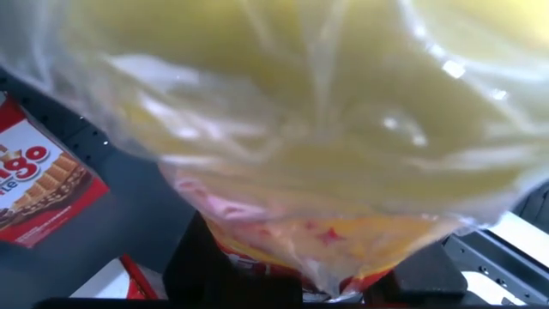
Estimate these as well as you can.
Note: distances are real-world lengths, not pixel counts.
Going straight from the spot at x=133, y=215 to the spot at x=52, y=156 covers 102 mm.
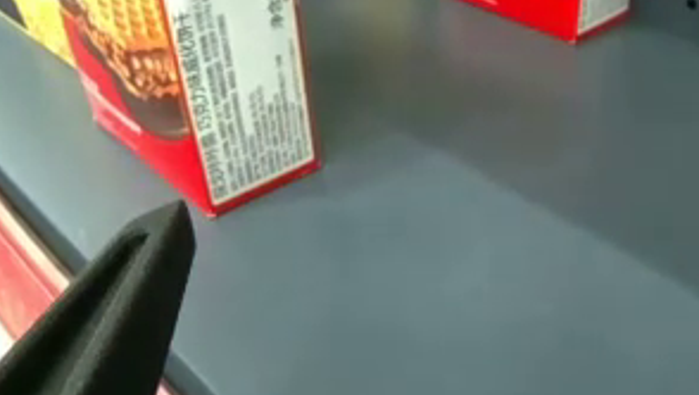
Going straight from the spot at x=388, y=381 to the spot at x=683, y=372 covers 92 mm.
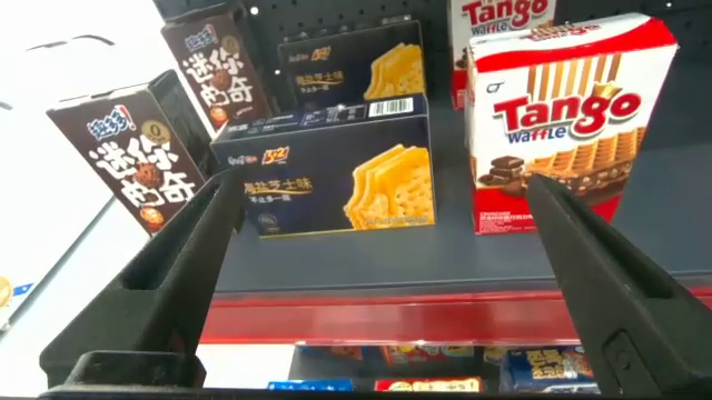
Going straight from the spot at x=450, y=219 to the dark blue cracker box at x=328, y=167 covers 112 mm.
